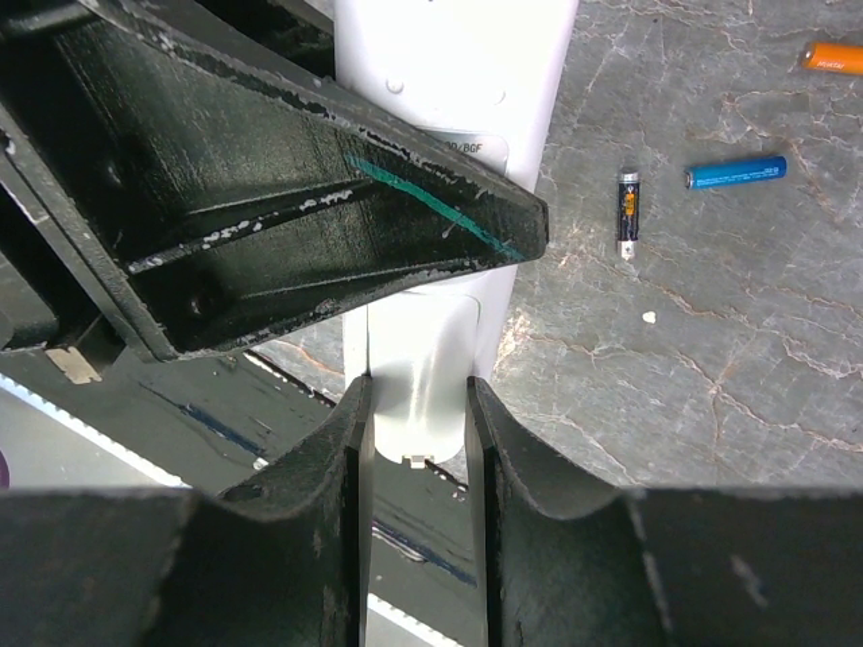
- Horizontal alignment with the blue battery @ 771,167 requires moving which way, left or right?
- Right.
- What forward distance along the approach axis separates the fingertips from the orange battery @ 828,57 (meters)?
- About 0.149 meters.
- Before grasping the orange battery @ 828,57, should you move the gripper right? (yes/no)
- Yes.
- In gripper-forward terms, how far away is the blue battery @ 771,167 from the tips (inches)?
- About 5.0 inches.
